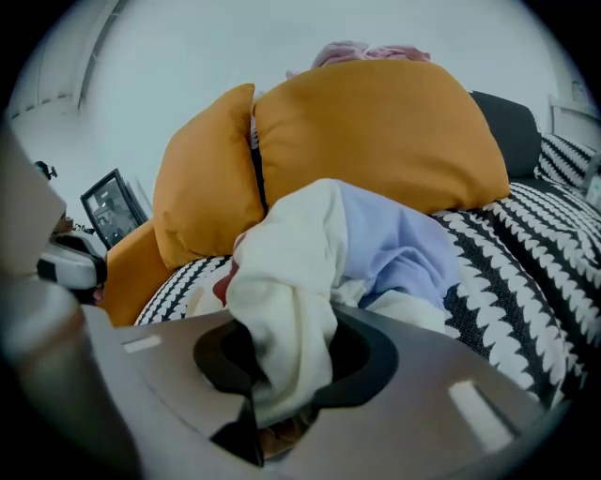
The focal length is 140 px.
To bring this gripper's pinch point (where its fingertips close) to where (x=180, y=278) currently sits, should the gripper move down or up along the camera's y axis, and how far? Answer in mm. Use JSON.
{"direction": "down", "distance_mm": 45}

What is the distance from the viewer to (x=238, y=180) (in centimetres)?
23.7

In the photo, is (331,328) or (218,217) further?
(218,217)

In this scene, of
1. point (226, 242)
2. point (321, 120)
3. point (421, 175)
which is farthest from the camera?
point (226, 242)

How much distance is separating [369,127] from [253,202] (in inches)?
8.60

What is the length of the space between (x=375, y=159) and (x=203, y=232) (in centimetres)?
32.2

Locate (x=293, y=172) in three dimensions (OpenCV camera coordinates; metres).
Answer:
(-0.011, -0.096, 0.194)

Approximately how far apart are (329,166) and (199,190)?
0.790 ft

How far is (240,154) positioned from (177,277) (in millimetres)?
333

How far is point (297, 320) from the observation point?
2.54 inches

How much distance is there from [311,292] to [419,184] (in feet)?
0.629

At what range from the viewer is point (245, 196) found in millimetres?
239

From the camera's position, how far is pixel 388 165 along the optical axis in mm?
151

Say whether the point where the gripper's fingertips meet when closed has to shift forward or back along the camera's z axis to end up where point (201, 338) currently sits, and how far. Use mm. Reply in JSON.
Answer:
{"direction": "back", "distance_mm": 63}

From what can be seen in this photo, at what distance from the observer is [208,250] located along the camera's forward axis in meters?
0.282

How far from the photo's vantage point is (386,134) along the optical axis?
145mm

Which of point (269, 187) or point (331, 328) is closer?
point (331, 328)

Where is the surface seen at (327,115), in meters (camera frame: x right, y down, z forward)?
(0.038, -0.178, 0.166)

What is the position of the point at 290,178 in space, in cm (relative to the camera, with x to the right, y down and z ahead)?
(-1.5, -8.7, 19.8)

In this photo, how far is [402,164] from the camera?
0.146m

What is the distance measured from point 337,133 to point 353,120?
31 mm

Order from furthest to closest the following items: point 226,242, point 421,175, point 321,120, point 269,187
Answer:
1. point 226,242
2. point 269,187
3. point 321,120
4. point 421,175

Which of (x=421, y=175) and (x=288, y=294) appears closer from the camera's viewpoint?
(x=288, y=294)

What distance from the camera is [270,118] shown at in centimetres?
20.9

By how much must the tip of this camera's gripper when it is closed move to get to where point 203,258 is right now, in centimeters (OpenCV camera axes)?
(-24.0, -0.3, 21.0)

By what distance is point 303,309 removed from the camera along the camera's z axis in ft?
0.217

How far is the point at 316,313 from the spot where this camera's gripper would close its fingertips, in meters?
0.046
